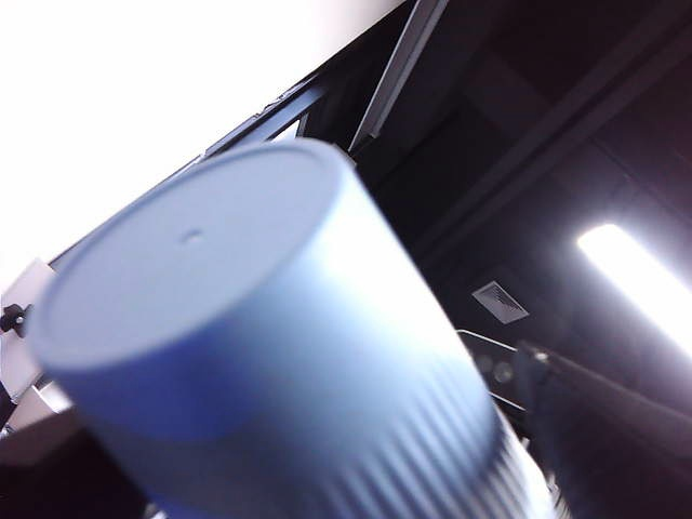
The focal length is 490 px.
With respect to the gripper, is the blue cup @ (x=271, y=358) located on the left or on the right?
left

